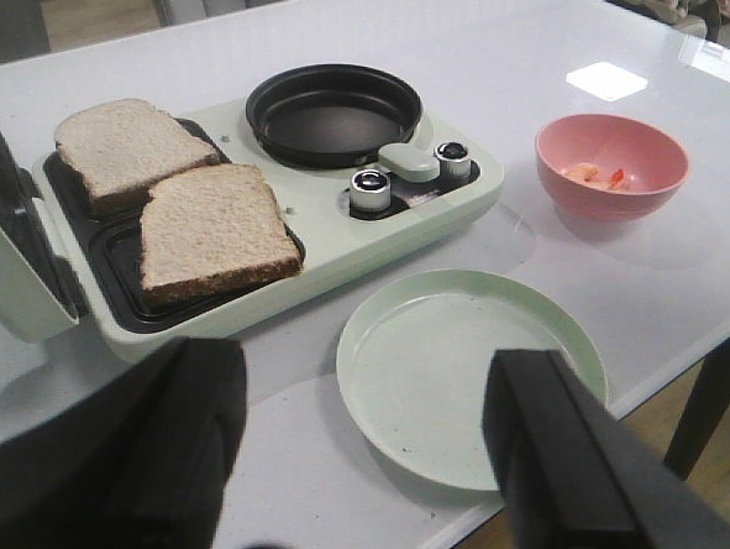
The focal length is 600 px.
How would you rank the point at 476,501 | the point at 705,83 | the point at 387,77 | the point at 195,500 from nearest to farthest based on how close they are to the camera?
the point at 195,500 → the point at 476,501 → the point at 387,77 → the point at 705,83

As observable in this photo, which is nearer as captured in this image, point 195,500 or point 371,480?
point 195,500

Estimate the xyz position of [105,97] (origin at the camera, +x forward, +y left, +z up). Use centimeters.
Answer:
(73.2, 31.3, 21.4)

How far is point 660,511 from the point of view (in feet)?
0.241

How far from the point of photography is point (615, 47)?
33.36 inches

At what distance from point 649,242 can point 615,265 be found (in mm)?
49

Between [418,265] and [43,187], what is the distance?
0.318 m

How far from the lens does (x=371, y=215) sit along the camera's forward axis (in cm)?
47.7

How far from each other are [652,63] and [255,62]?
21.12 inches

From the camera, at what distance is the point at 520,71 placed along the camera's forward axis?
0.793 meters

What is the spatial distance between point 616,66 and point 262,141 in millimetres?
533

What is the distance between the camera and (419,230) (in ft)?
1.591

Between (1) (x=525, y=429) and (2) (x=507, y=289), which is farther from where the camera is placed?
(2) (x=507, y=289)

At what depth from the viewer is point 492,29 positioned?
0.892 meters

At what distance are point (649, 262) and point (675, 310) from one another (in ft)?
0.182

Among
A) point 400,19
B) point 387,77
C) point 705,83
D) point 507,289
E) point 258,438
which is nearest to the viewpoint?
point 258,438

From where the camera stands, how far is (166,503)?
76mm

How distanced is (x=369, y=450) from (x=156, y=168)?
284 mm

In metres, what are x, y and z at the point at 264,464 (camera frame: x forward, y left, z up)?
(0.396, 0.064, -0.121)

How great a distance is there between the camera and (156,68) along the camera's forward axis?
2.579 feet

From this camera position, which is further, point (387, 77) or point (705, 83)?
point (705, 83)

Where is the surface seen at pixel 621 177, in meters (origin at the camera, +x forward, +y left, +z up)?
(0.583, -0.249, 0.094)

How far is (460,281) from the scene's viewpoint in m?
0.492
